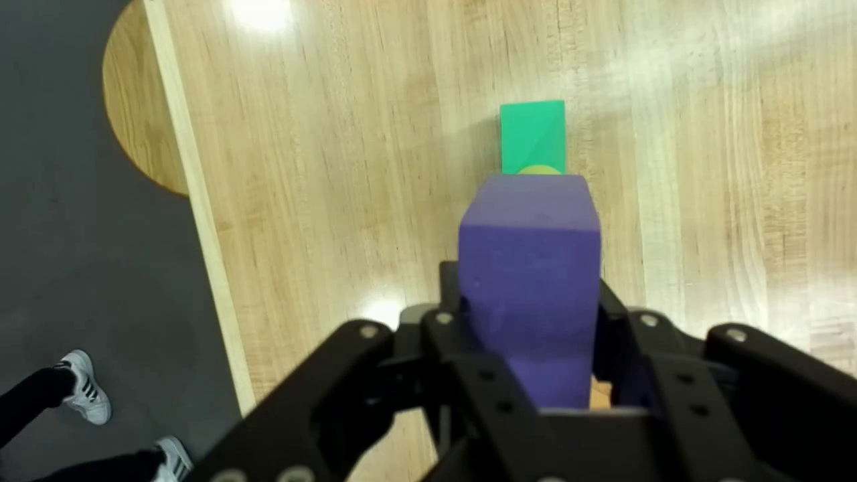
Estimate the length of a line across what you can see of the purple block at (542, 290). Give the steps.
Physical size ≈ 3.8 cm
Endpoints: (460, 289), (599, 292)
Apparent size = √((599 - 460)² + (292 - 289)²) = 139 px
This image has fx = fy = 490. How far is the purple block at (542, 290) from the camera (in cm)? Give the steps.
Distance from the camera = focal length × physical size / apparent size = 490 × 3.8 / 139 = 13.4 cm
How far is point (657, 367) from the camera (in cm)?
9.8
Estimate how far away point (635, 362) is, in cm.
11.3
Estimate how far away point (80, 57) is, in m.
1.60
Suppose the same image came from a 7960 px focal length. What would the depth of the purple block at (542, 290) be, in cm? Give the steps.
Distance from the camera = focal length × physical size / apparent size = 7960 × 3.8 / 139 = 217.6 cm
